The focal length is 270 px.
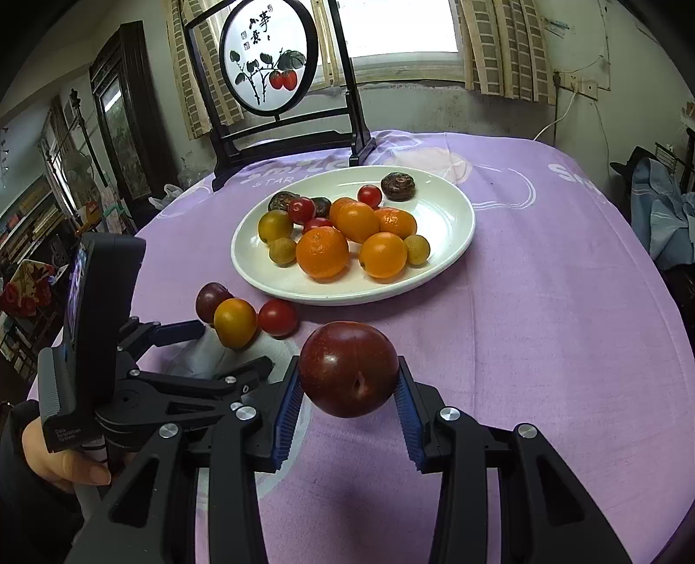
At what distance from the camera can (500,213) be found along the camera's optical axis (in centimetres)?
26.4

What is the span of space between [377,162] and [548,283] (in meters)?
0.36

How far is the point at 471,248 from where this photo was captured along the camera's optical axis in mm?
238

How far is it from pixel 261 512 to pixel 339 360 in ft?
0.40

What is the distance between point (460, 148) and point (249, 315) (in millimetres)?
453

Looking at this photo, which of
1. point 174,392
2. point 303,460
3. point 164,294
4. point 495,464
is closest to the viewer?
point 495,464

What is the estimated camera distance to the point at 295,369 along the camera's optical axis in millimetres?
108

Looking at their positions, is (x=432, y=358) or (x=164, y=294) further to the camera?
(x=164, y=294)

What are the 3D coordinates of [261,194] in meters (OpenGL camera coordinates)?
(-0.150, 0.175, -0.422)

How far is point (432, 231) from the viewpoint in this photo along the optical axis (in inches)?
10.33

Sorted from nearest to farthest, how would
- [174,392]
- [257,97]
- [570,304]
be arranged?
[174,392] < [570,304] < [257,97]

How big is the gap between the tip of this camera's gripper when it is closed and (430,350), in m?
0.07

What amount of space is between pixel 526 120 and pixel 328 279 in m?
1.09

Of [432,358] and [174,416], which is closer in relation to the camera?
[174,416]

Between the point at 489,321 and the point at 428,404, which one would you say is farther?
the point at 489,321

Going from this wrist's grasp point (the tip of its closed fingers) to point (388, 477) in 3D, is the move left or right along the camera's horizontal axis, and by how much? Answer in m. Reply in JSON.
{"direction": "right", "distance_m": 0.021}

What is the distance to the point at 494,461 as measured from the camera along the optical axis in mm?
62

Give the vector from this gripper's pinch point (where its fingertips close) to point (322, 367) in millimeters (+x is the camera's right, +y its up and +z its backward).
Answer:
(-11, 10, 32)

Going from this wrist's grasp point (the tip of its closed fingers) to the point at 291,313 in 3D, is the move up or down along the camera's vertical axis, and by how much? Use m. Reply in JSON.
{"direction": "up", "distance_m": 0.022}

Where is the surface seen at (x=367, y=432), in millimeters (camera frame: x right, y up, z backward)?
(11, -83, -147)

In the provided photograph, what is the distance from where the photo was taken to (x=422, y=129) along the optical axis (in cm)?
91.5

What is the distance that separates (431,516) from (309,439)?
0.09 metres

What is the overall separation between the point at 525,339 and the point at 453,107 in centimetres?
103.9

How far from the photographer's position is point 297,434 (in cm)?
15.3

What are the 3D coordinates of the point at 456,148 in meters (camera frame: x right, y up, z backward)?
(0.198, 0.271, -0.408)

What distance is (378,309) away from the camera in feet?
0.70

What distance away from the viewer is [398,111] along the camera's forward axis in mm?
882
